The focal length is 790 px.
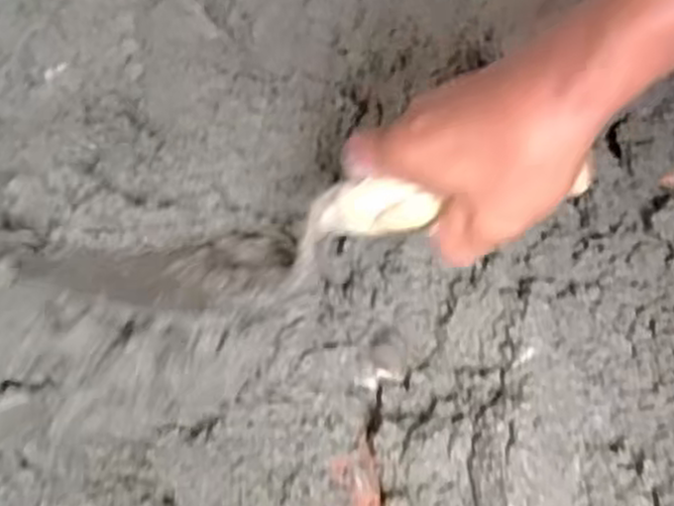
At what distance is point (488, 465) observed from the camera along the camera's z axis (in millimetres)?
401

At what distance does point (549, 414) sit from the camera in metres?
0.416

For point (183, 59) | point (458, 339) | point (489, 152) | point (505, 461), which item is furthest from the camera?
point (183, 59)

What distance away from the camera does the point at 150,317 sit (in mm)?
377

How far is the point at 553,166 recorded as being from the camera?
31.8 cm

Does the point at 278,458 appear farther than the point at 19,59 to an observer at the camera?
No

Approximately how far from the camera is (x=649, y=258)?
0.466 meters

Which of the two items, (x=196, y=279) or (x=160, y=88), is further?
(x=160, y=88)

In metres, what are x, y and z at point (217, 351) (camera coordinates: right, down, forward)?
(-0.056, 0.045, 0.377)

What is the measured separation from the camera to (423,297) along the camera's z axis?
17.79 inches

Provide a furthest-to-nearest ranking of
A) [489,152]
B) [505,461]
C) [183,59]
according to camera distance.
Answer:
[183,59], [505,461], [489,152]

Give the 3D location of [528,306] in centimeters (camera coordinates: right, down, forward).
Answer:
(10.1, 2.7, 42.9)

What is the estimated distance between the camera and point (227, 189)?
0.472 meters

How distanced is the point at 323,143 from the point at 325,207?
105 millimetres

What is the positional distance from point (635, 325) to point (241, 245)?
0.222m

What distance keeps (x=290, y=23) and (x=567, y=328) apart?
10.37 inches

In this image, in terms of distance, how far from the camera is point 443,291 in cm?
45.3

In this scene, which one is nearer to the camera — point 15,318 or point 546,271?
point 15,318

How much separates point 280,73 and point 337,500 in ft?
0.868

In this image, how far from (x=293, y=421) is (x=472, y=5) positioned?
0.300 metres

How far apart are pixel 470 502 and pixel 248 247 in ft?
0.564

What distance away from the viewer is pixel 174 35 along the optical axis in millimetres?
505

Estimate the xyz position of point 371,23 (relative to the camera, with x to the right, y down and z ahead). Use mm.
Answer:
(23, -157, 528)
